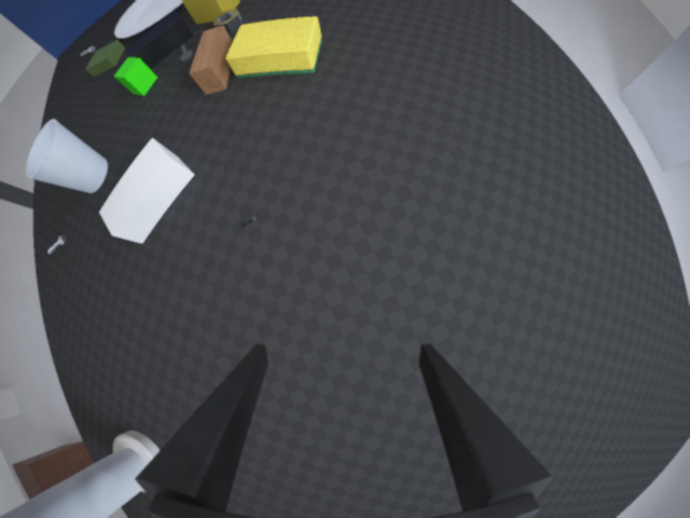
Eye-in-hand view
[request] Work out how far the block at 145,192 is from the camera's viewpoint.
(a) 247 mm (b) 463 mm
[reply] a
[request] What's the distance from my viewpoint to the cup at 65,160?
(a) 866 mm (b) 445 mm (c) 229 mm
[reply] c
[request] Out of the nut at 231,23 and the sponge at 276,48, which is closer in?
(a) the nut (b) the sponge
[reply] b
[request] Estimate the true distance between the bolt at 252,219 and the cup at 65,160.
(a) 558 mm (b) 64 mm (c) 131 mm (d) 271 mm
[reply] d
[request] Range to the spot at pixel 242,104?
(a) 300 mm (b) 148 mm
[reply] a
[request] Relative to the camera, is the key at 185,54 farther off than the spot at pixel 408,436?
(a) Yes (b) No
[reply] a
